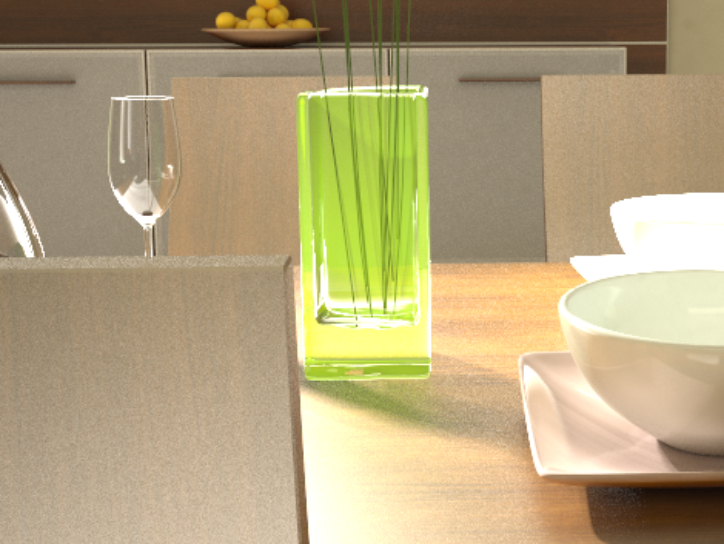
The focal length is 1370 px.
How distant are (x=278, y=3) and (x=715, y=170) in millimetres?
1791

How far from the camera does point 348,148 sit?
1169 millimetres

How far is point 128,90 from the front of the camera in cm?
357

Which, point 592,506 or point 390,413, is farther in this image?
point 390,413

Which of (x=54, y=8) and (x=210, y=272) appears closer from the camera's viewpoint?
(x=210, y=272)

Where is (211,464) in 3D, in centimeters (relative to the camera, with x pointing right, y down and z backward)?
(-5, 7, -51)

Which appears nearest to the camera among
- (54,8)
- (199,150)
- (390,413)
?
(390,413)

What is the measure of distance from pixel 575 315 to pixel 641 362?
0.13 metres

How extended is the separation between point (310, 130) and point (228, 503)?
2.26ft

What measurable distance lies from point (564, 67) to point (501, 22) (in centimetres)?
39

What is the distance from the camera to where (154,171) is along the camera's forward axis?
4.63 ft

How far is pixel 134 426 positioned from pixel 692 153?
5.75 feet

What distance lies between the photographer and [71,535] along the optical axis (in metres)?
0.52

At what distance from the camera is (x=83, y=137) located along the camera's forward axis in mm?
3603

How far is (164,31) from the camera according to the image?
388 cm

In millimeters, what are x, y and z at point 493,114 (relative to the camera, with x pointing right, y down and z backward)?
(340, -407, -3513)

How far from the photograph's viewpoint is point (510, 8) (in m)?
3.80

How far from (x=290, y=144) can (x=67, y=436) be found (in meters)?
1.68

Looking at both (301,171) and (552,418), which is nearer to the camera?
(552,418)

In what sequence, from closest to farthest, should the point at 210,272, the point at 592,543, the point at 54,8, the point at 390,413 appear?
the point at 210,272
the point at 592,543
the point at 390,413
the point at 54,8

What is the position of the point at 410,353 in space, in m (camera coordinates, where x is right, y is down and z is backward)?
(0.04, 0.07, -1.20)

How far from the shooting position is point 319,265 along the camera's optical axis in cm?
119

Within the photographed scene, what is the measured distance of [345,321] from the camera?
120 cm
